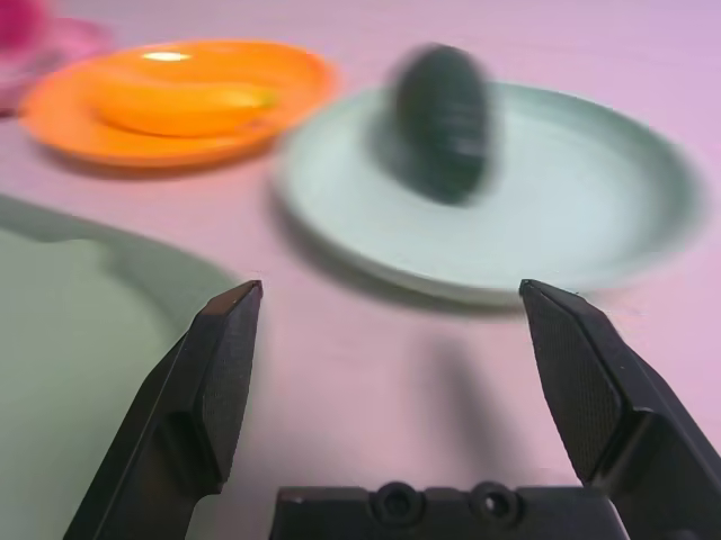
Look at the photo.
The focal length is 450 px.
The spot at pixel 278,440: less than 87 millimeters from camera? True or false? false
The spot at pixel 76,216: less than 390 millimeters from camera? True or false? true
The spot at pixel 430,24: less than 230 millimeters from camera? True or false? false
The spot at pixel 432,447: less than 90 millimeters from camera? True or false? false
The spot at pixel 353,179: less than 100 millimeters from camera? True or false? false
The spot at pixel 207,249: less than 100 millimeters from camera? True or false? false
